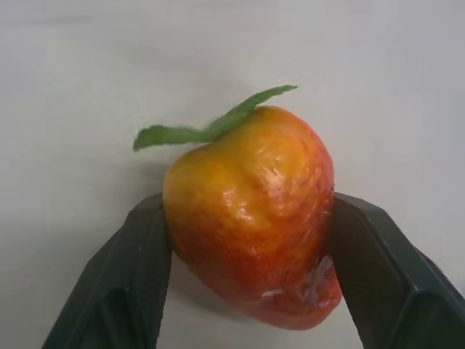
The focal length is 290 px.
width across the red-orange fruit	4.6 cm
